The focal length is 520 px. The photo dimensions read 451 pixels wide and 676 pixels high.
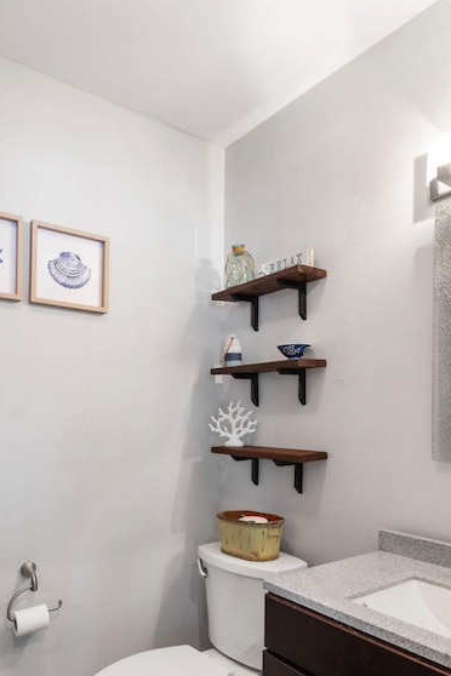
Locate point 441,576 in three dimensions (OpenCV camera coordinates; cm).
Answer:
(55, 61, 126)

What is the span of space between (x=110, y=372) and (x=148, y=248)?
1.69ft

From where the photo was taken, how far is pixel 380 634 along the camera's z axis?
904 mm

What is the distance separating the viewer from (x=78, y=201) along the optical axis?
77.2 inches

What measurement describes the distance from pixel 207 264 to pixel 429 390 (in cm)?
114

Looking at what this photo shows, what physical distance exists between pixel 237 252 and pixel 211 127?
546 mm

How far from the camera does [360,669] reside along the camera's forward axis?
92 cm

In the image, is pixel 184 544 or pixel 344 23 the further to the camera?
pixel 184 544

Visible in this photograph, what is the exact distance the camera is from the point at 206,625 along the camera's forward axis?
2076mm

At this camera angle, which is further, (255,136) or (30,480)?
(255,136)

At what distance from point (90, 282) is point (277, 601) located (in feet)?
4.21

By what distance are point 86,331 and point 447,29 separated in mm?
1411

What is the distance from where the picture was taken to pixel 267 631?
44.7 inches

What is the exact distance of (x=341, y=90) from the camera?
1.90 metres

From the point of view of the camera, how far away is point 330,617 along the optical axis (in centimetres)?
101

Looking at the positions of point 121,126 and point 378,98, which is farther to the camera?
point 121,126

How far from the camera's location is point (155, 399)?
6.72 feet

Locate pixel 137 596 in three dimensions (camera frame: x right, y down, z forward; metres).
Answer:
(-0.34, 1.01, 1.89)

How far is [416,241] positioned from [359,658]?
114 centimetres

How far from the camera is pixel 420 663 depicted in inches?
32.7

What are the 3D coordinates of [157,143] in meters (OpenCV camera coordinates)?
(-0.27, -0.74, 2.21)
